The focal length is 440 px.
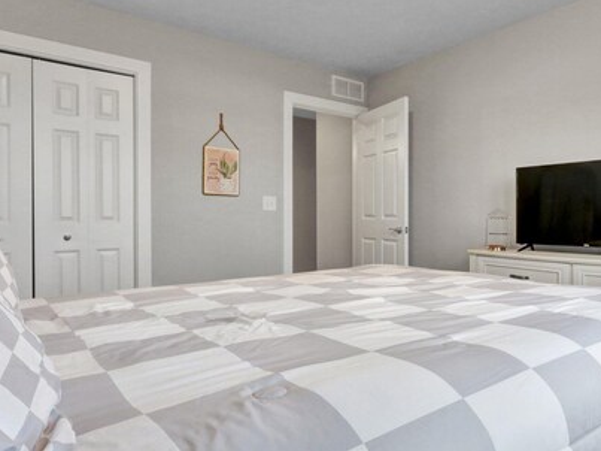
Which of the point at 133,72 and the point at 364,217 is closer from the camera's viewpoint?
the point at 133,72

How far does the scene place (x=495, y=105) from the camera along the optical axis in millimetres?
3382

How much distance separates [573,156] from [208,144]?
276 centimetres

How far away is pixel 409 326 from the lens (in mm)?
1101

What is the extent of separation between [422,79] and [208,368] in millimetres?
3771

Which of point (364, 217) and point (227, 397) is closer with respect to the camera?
point (227, 397)

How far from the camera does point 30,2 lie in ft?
9.86

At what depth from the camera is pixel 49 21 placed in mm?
3062

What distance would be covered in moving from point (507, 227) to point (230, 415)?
10.4ft

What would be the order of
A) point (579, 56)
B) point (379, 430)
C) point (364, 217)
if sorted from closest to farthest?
point (379, 430)
point (579, 56)
point (364, 217)

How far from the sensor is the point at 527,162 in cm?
315

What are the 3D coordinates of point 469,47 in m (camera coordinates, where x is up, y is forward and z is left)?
(1.50, 3.57, -1.43)

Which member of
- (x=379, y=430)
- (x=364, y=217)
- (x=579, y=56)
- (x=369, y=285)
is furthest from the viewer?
(x=364, y=217)

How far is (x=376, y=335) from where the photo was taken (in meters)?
1.03

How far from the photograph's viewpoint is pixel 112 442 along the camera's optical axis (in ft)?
1.91

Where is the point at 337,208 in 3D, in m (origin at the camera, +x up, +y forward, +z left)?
(0.21, 5.45, -0.48)

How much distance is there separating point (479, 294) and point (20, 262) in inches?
111

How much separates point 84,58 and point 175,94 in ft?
2.07

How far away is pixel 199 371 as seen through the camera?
844 millimetres

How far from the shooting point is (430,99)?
3.94 m

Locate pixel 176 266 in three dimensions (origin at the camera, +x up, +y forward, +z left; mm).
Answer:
(-318, 3562, 944)

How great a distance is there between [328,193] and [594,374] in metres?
4.70
